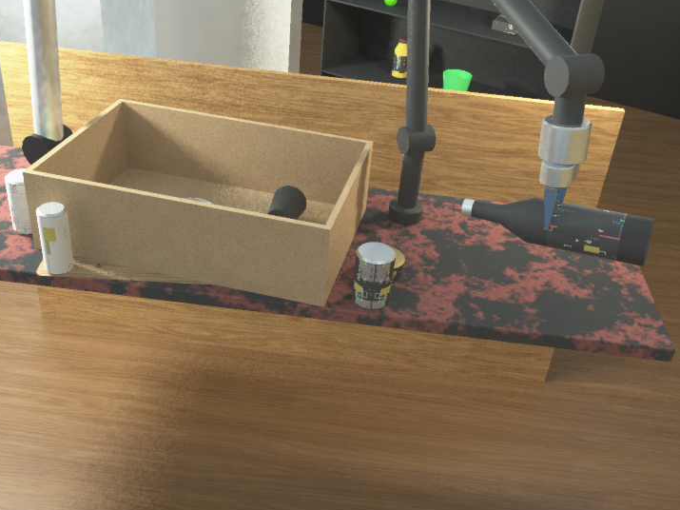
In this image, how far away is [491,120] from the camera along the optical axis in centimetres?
199.1

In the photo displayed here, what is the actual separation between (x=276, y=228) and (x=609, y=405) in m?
1.441

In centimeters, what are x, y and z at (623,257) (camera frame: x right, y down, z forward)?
(44.0, 0.4, 120.5)

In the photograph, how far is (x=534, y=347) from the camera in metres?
2.365

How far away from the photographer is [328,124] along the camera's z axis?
2038mm

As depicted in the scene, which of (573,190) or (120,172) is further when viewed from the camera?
(573,190)

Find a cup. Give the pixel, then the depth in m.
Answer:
(288, 203), 1.648 m

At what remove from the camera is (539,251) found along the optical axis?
5.565ft

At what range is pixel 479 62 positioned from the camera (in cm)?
257.5

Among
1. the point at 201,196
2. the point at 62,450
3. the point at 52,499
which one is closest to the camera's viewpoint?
the point at 201,196

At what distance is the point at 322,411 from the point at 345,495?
1.006 feet

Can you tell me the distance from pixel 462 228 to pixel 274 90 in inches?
24.71

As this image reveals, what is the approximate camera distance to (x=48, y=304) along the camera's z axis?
2.454 m

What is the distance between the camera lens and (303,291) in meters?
1.456

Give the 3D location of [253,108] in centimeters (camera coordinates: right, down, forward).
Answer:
(-22.7, -38.3, 203.4)

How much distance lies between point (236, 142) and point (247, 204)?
14.4 centimetres

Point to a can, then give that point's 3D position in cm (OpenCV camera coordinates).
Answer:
[55,238], at (-52.7, -3.1, 143.4)

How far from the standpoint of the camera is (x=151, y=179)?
1.828 metres

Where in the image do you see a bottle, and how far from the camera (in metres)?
(572, 227), 1.223 metres
